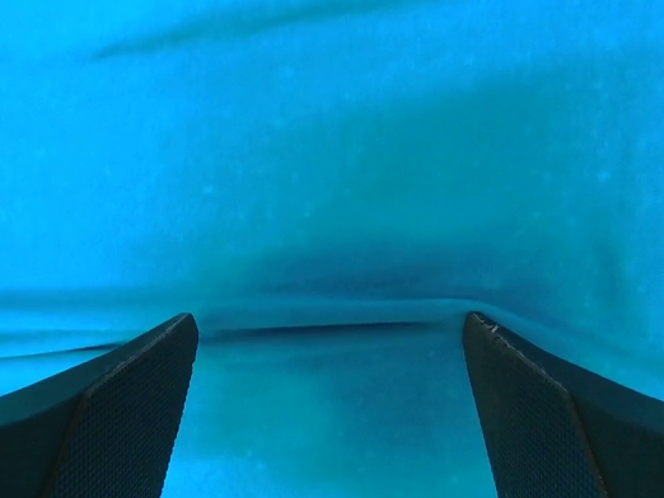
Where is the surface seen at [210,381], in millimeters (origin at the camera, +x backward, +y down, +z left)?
(-173, 46, 42)

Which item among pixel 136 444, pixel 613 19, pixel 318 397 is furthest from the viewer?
pixel 318 397

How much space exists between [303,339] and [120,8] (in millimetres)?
117

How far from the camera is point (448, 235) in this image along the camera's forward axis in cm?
14.7

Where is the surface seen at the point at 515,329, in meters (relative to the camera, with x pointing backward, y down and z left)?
(-0.146, 0.024, -0.054)

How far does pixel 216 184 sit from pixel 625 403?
0.123 meters

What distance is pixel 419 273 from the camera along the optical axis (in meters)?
0.151

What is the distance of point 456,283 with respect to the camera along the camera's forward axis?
0.149 meters

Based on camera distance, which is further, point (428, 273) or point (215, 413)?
point (215, 413)

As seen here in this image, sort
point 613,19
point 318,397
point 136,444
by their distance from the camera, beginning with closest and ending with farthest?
point 136,444, point 613,19, point 318,397

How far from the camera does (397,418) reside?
16.1 centimetres

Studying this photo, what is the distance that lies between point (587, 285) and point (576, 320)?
0.035ft

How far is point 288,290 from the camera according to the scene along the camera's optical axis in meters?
0.160

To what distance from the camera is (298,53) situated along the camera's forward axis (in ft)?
0.476

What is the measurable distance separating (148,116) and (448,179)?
0.311 ft

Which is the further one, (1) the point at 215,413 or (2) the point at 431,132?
(1) the point at 215,413

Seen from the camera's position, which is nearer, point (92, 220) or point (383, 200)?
point (383, 200)

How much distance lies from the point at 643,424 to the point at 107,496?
0.091m

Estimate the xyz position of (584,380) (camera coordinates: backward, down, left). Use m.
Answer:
(-0.093, 0.025, -0.048)

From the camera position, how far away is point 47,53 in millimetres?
160

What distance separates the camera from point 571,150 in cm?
13.6

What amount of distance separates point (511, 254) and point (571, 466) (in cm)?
7.1

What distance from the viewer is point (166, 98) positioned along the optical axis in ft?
0.510
